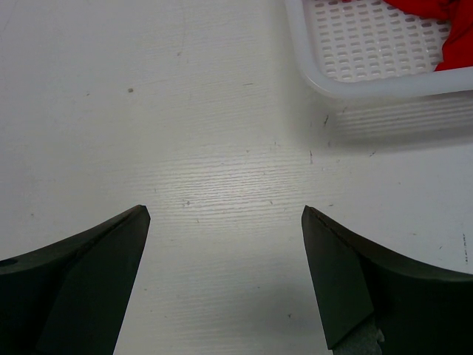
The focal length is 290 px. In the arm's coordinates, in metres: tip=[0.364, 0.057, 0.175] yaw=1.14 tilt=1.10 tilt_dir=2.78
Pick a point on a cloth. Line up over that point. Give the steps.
Cloth: pixel (457, 48)
Spot straight below the gripper: (249, 228)
Error right in the picture ≈ 0.214 m
Error up in the picture ≈ 0.180 m
Picture right, in the arm's axes = (cos(yaw), sin(yaw)) = (cos(1.14), sin(1.14)) = (0.418, 0.909)
Picture up, in the arm's axes = (-sin(yaw), cos(yaw)) = (-0.909, 0.418)
Move = error right × picture right + error up × picture up = 0.214 × (0.418, 0.909) + 0.180 × (-0.909, 0.418) = (-0.074, 0.270) m
New position = tip + move = (0.364, 0.057) + (-0.074, 0.270) = (0.290, 0.327) m
Distance to move = √((-0.074)² + 0.270²) = 0.280 m
Lined up already (within 0.02 m)? 0.280 ≥ 0.02, so no
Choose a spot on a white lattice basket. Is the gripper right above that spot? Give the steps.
White lattice basket: pixel (360, 48)
Spot straight below the gripper: (249, 228)
Error right in the picture ≈ 0.127 m
Error up in the picture ≈ 0.203 m
Picture right, in the arm's axes = (cos(yaw), sin(yaw)) = (cos(1.14), sin(1.14)) = (0.418, 0.909)
Picture up, in the arm's axes = (-sin(yaw), cos(yaw)) = (-0.909, 0.418)
Move = error right × picture right + error up × picture up = 0.127 × (0.418, 0.909) + 0.203 × (-0.909, 0.418) = (-0.131, 0.200) m
New position = tip + move = (0.364, 0.057) + (-0.131, 0.200) = (0.233, 0.257) m
Distance to move = √((-0.131)² + 0.200²) = 0.239 m
Lined up (within 0.02 m)? 0.239 ≥ 0.02, so no
